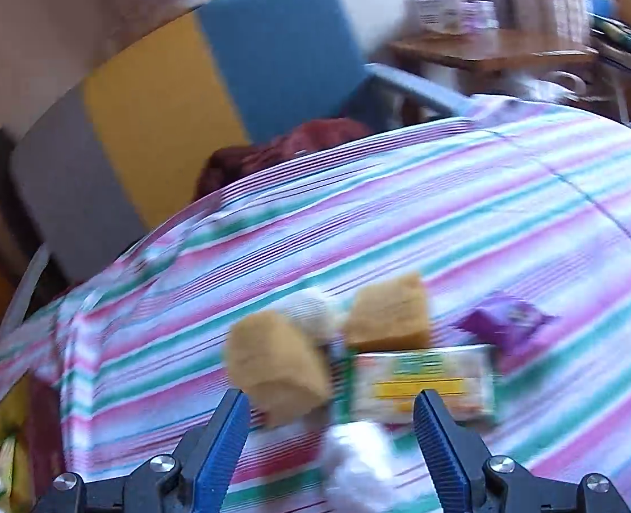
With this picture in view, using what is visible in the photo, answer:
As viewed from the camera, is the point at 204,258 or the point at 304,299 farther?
the point at 204,258

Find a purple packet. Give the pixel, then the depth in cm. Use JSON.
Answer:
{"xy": [509, 325], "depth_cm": 20.5}

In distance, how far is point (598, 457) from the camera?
0.454ft

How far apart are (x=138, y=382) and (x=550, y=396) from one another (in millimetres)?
372

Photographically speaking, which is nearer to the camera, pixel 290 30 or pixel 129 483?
pixel 129 483

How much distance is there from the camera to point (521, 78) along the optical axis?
779mm

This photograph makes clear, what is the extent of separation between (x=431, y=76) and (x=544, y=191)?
1.088 meters

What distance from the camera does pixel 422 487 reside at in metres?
0.174

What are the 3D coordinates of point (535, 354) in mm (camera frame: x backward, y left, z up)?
(-212, -162, -68)

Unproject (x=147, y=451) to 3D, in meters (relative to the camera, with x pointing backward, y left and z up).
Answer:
(-0.250, 0.154, -0.168)

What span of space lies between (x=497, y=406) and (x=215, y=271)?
0.327 m

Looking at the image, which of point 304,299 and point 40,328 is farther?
point 40,328

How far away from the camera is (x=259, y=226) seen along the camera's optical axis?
435 millimetres

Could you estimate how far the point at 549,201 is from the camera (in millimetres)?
320

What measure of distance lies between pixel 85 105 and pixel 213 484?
1077 millimetres

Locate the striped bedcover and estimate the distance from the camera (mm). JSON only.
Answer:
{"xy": [566, 223], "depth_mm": 292}

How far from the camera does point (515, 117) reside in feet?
1.607

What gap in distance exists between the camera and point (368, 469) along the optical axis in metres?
0.163

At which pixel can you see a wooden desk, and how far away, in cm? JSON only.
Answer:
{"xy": [498, 47], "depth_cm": 76.4}

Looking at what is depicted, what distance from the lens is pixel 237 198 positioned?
0.472 meters

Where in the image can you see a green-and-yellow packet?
(424, 382)

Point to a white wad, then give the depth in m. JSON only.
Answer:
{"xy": [362, 467], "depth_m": 0.166}
